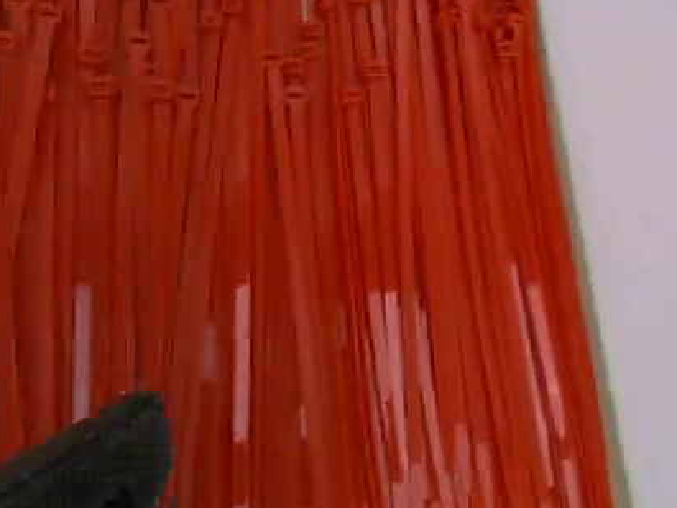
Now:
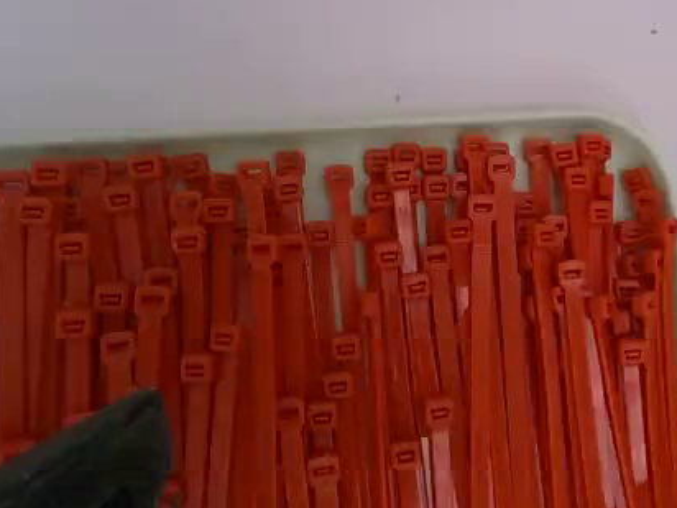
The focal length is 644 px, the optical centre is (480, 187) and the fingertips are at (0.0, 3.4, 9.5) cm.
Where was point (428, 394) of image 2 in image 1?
[367, 61]
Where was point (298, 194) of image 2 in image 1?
out of view
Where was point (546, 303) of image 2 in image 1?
[447, 16]
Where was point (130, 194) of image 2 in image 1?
out of view
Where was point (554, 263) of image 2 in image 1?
out of view
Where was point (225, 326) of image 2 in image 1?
out of view
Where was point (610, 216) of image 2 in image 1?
out of view
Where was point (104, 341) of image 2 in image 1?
out of view
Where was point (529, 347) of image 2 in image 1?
[436, 45]
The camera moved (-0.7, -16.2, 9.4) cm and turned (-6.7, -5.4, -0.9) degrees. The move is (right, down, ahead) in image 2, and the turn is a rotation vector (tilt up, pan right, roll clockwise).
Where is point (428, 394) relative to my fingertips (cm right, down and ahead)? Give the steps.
Match in image 1: (367, 61)
Lens distortion: small
Without the rotation = (367, 61) rotated by (6.7, 5.4, 0.9) degrees = (429, -19)
Shift in y = -19 - 394 = -413 px
Pixels from centre = -19 - 187 = -206 px
Depth = (focal length × move down - pixels from centre × move ahead) / shift = (644 × (-16.2) - (-206) × 9.4) / (-413) = (-10432.8 - (-1936.4)) / (-413) = -8496.4 / (-413) = 20.6 cm
Right of the camera = (x - centre x) × depth / focal length = (428 - 480) × 20.6 / 644 = -1.7 cm
Down from the camera = (y - centre y) × depth / focal length = (394 - 187) × 20.6 / 644 = 6.6 cm
Offset = (right, down, depth) - fingertips = (-1.7, 6.6, 20.6) - (0.0, 3.4, 9.5) = (-1.7, 3.2, 11.1) cm
Would the fingertips close on that exact spot? no
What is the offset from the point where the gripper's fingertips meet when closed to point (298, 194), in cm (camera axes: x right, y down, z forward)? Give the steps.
Match in image 1: out of view, so can't triangulate
Estimated depth ≈ 20.5 cm
Right of the camera = (x - centre x) × depth / focal length = (298 - 480) × 20.5 / 644 = -5.8 cm
Down from the camera = (y - centre y) × depth / focal length = (194 - 187) × 20.5 / 644 = 0.2 cm
Offset = (right, down, depth) - fingertips = (-5.8, 0.2, 20.5) - (0.0, 3.4, 9.5) = (-5.8, -3.2, 11.0) cm
Would the fingertips close on that exact spot? no
